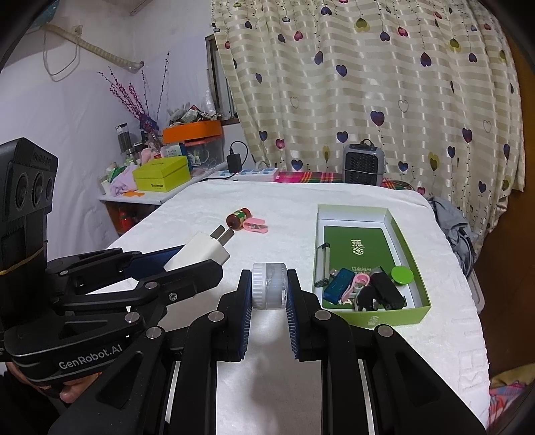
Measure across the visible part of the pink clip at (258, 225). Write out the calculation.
True size ≈ 4.8 cm
Endpoints: (243, 223), (267, 227)
Size in the image = sqrt((267 - 243)^2 + (227 - 223)^2) = 24 px
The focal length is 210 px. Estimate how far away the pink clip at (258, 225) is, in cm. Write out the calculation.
Distance from the camera = focal length * true size / size in the image = 210 * 4.8 / 24 = 42.0 cm
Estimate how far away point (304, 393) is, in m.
0.146
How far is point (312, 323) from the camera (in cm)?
7.4
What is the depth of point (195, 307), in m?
0.255
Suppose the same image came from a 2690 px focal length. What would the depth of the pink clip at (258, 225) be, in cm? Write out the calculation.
Distance from the camera = focal length * true size / size in the image = 2690 * 4.8 / 24 = 538.0 cm
